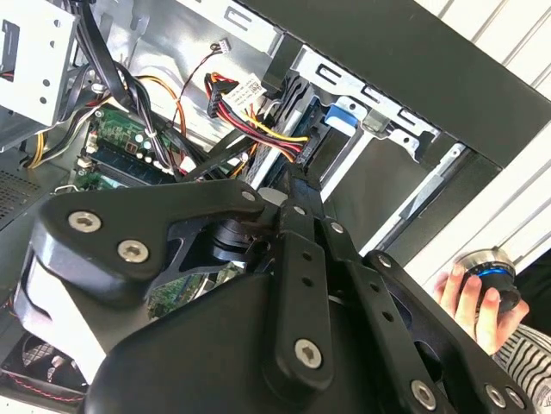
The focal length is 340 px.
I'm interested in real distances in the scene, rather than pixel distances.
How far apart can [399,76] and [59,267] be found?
0.148 meters

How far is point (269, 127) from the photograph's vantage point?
24.0cm

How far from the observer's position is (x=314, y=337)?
0.218 ft

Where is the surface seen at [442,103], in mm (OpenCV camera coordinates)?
(78, -48, 158)

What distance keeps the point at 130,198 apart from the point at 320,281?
0.168 feet

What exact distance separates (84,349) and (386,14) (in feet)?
0.506

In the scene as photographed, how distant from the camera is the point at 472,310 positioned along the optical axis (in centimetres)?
39.6

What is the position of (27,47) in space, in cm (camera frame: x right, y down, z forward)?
(-11.7, -7.5, 16.1)

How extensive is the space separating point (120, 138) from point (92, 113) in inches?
1.28

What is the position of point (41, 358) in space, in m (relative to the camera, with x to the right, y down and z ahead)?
(-0.236, 0.156, 0.344)

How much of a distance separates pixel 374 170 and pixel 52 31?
0.785 feet

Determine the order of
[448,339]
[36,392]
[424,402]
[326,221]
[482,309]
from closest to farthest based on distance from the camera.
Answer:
[424,402], [448,339], [326,221], [36,392], [482,309]

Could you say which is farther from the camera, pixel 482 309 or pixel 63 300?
pixel 482 309

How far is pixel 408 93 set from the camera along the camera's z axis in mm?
156

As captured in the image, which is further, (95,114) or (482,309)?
(482,309)

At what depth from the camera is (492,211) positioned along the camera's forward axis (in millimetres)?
392

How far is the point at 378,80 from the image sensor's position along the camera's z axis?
15.3 cm

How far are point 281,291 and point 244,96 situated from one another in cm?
14.9

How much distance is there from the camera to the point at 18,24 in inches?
6.14

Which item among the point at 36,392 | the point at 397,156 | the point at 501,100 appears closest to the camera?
the point at 501,100

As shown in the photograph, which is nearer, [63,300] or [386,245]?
[63,300]

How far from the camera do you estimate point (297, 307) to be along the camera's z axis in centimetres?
7.2

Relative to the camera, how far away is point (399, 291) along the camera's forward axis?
10.7cm
